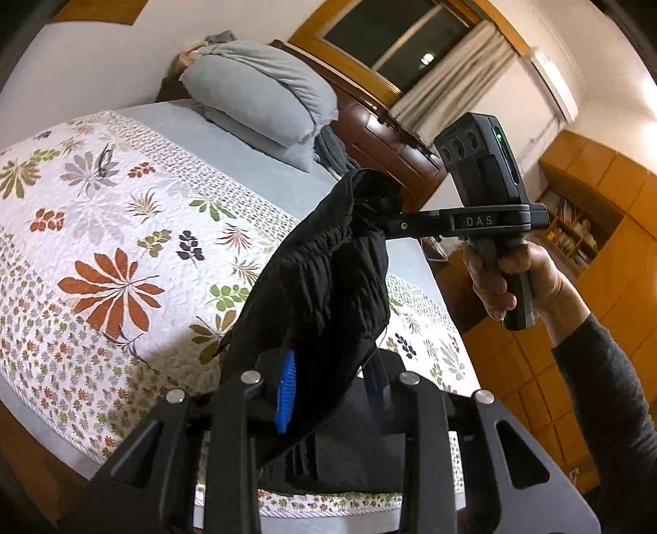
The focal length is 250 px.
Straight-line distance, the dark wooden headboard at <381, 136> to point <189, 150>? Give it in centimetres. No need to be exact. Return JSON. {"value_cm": 156}
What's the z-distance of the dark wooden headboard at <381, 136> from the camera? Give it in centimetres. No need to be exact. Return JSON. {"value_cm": 177}
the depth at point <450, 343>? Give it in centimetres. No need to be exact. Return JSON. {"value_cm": 86}
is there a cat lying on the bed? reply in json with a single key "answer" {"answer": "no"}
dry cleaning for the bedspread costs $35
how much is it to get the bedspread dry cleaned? it costs $35 to dry clean the bedspread.
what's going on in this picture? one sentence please a hand holds a black handheld device in a bedroom, with a dark piece of fabric held up in front of a bed with a floral cover and grey pillows.
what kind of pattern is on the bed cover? colourful leaves and flowers on white
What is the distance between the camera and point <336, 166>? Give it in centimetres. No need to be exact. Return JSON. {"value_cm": 144}
